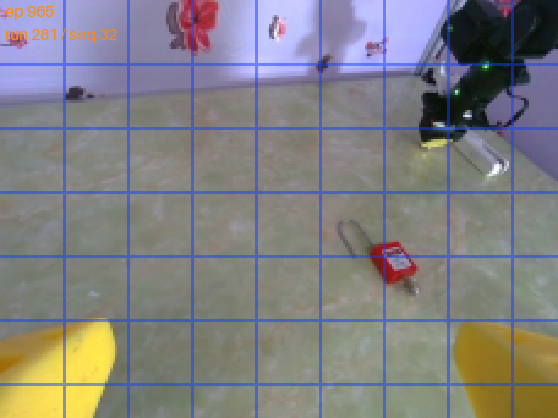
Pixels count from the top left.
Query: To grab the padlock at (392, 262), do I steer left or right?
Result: Easy: right.
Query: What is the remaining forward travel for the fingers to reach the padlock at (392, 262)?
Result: The padlock at (392, 262) is 267mm ahead.
